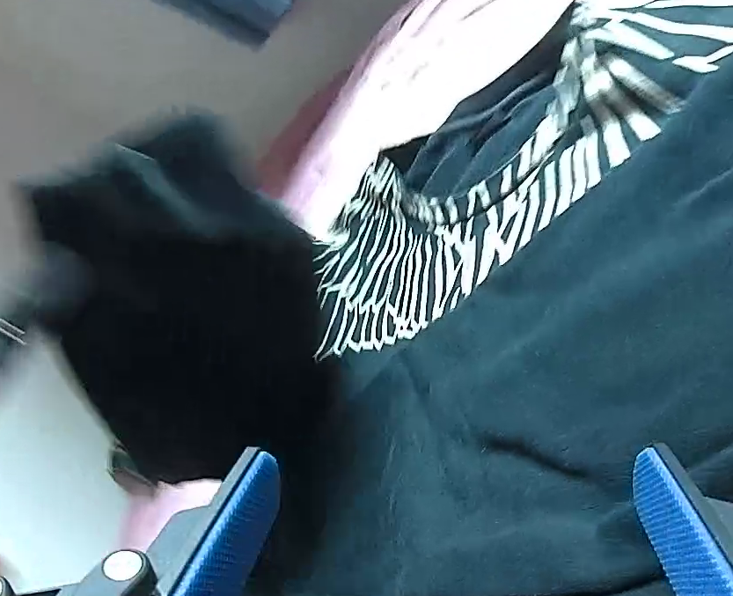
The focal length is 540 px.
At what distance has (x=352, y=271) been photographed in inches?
15.95

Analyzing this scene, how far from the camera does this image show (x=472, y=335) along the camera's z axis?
0.765 feet

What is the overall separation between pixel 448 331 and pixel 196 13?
68.3cm

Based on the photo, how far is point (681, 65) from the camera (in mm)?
176

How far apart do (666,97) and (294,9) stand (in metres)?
0.828

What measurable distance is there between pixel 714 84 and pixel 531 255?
0.105 m

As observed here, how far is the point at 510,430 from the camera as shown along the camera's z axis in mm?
188

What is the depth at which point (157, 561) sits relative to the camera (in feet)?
0.260

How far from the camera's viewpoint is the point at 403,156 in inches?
14.73

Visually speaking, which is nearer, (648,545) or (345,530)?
(648,545)

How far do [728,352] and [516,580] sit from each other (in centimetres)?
9.3

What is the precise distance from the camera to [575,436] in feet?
0.526

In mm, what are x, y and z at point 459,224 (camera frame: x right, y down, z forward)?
(51, -40, 294)

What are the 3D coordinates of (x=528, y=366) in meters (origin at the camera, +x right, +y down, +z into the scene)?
(0.060, 0.026, 0.194)

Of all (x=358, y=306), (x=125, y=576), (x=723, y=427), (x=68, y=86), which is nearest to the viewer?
(x=125, y=576)

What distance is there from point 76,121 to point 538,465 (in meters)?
1.413

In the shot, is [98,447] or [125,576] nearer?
[125,576]

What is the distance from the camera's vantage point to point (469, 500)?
7.45 inches

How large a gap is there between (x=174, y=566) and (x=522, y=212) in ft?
0.717

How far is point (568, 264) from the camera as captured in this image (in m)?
0.200

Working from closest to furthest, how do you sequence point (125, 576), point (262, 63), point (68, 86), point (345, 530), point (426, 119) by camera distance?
1. point (125, 576)
2. point (345, 530)
3. point (426, 119)
4. point (262, 63)
5. point (68, 86)

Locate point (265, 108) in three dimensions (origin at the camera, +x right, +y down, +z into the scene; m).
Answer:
(-0.221, -0.392, 1.074)

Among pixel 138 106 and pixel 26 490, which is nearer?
pixel 26 490
